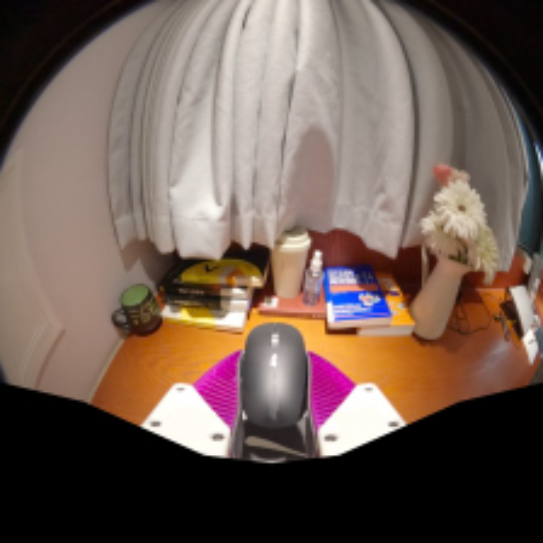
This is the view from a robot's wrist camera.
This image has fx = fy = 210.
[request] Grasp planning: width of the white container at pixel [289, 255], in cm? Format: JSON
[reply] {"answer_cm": 7.1}
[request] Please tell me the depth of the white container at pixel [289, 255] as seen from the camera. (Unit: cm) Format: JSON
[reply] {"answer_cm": 45.1}
